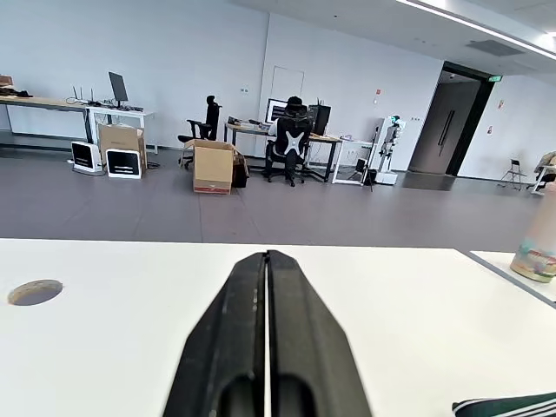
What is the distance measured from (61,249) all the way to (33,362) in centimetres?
18.4

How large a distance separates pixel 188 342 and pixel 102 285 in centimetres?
31.2

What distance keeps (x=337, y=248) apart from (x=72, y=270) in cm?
40.3

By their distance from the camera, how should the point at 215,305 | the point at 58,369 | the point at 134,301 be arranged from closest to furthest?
the point at 215,305 < the point at 58,369 < the point at 134,301

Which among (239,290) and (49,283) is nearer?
(239,290)

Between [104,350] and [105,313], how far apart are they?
50 mm

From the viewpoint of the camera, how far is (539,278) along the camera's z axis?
503 millimetres

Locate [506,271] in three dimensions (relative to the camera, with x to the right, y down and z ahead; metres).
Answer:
(0.461, 0.090, 0.529)

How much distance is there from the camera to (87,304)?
282 millimetres

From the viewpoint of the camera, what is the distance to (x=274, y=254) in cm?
8.7

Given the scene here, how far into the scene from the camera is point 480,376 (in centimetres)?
27.8

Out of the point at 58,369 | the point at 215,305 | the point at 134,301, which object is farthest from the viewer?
the point at 134,301

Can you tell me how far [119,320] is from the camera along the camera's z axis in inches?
10.61

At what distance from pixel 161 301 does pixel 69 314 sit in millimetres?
87

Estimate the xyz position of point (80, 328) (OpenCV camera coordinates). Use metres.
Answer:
(-0.190, 0.099, 0.255)

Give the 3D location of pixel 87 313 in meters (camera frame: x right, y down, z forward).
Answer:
(-0.196, 0.090, 0.273)

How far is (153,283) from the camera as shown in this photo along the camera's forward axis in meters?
0.32

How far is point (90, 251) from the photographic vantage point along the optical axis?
14.39 inches

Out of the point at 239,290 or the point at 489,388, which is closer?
the point at 239,290

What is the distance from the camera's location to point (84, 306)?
0.28 m

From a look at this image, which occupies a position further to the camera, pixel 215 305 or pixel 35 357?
pixel 35 357

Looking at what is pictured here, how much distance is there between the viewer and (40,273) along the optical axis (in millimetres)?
314

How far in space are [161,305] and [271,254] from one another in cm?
25.5
